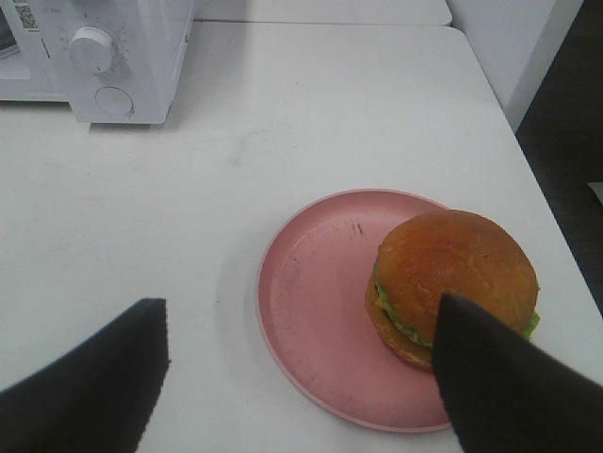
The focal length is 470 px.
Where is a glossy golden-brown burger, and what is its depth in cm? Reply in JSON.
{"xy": [452, 284], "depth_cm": 30.1}
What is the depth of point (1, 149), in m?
0.499
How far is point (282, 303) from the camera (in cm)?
38.8
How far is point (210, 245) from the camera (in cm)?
43.0
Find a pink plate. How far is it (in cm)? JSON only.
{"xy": [316, 322], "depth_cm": 38.0}
